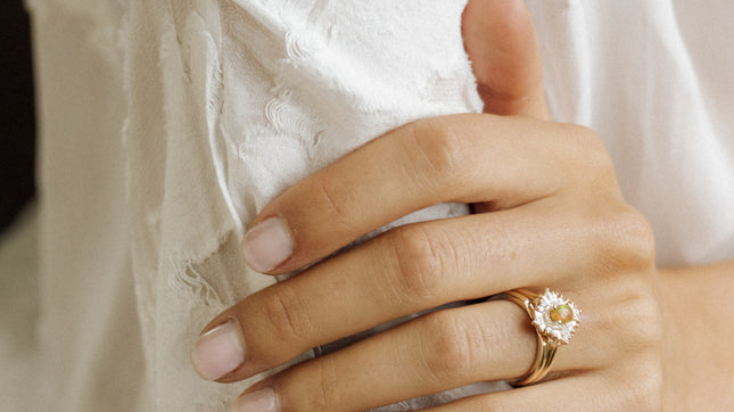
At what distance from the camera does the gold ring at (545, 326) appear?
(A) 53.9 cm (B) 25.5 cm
(B) 25.5 cm
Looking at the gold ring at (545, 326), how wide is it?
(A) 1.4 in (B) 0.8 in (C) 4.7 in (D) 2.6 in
(B) 0.8 in
